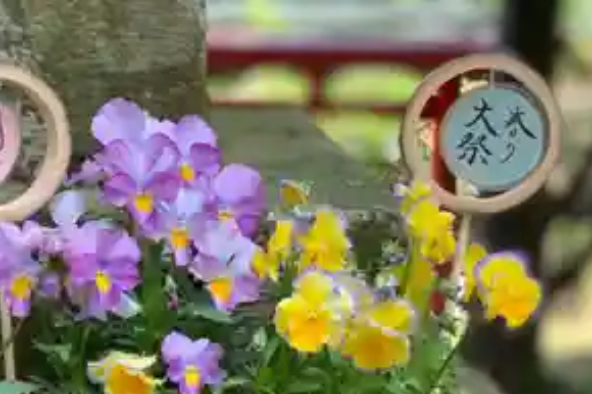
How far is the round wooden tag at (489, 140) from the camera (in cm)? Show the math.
Endpoints: (480, 52), (480, 215)
Real size ≈ 7.0 cm
Size in pixels = 215 - 52 = 163 px
Focal length ≈ 3280 px
Depth = focal length * real size / size in pixels = 3280 * 7.0 / 163 = 140.9 cm
